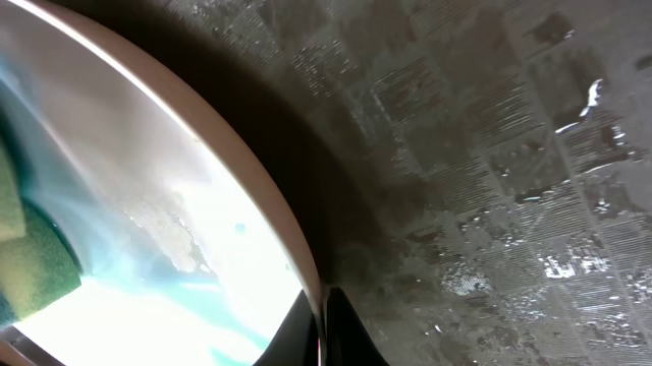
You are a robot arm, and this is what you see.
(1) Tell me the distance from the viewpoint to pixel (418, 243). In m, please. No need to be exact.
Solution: Roughly 0.08 metres.
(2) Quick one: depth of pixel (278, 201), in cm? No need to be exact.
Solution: Roughly 8 centimetres.
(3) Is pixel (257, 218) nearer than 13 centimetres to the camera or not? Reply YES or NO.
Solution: YES.
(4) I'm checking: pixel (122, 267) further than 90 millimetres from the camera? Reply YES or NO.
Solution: YES.
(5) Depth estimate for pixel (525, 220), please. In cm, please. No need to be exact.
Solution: Roughly 7 centimetres.
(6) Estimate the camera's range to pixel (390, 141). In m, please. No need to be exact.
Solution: Roughly 0.07 metres.
